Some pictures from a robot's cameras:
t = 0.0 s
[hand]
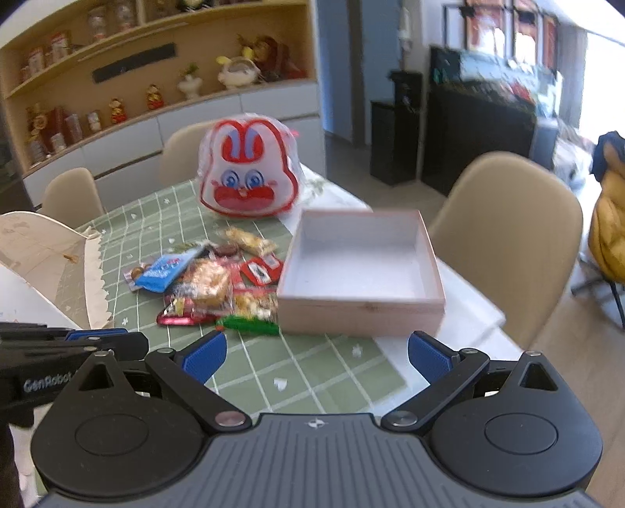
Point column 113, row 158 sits 43.5 inches from the camera.
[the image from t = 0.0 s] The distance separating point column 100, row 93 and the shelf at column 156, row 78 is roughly 13.3 inches.
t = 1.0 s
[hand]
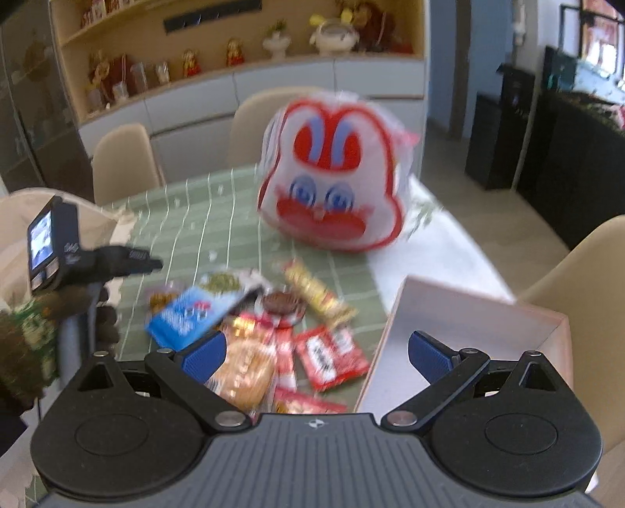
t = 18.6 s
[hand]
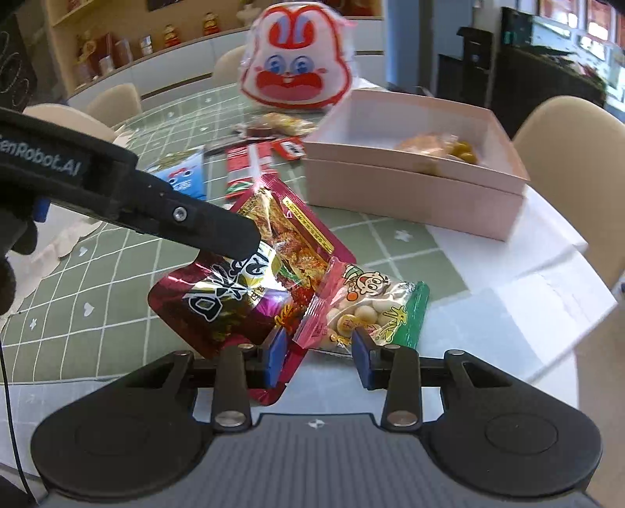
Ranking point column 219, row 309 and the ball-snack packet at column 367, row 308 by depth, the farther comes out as the ball-snack packet at column 367, row 308.
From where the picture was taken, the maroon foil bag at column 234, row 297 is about 5.0 inches away.
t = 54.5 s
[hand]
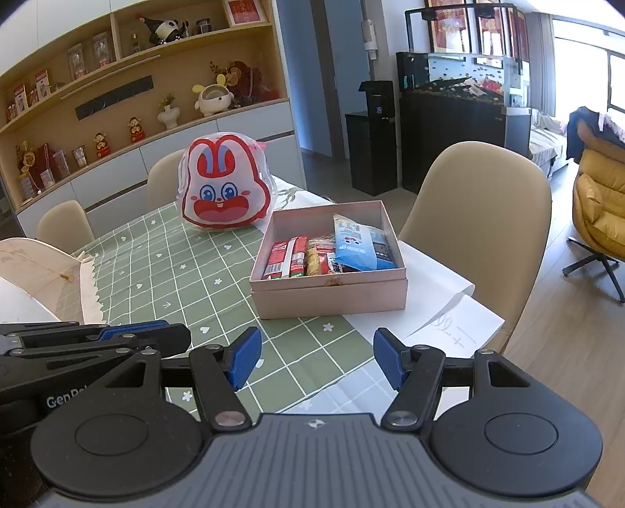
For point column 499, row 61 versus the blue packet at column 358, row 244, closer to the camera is the blue packet at column 358, row 244.
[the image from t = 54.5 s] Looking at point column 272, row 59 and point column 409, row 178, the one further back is point column 409, row 178.
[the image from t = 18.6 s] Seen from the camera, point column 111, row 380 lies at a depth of 6.5 inches.
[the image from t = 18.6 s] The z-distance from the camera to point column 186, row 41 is 43.0 inches.
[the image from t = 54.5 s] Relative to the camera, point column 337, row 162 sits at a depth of 126.7 inches.
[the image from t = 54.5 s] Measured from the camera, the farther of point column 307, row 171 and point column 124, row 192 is point column 307, row 171.
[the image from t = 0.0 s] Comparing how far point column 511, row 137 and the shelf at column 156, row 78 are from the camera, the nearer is the shelf at column 156, row 78.
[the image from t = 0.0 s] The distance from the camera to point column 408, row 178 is 95.6 inches.
